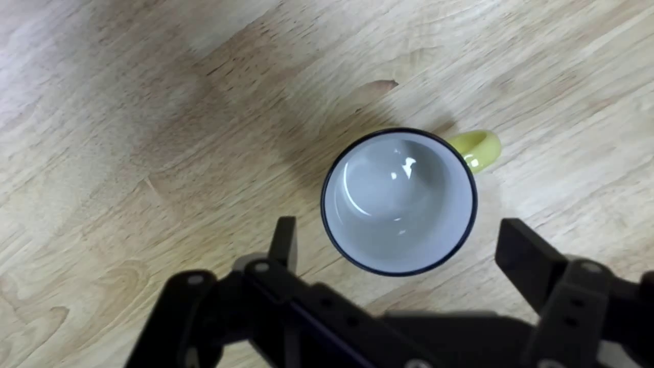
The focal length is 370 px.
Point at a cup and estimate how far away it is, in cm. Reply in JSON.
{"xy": [398, 198], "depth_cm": 30.6}
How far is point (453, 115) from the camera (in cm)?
30.1
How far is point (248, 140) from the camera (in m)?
0.314
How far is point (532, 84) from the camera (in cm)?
29.3
